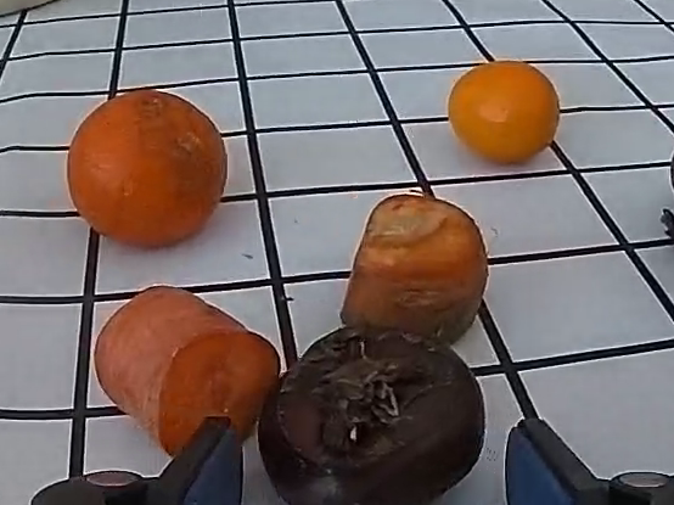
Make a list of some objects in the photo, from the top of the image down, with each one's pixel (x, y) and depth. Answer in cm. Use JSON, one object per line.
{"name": "orange fruit", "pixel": [505, 112], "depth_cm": 25.9}
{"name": "orange fruit", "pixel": [146, 167], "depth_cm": 21.4}
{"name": "orange carrot piece", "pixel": [420, 262], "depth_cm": 19.4}
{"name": "orange carrot piece", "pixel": [172, 360], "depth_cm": 16.2}

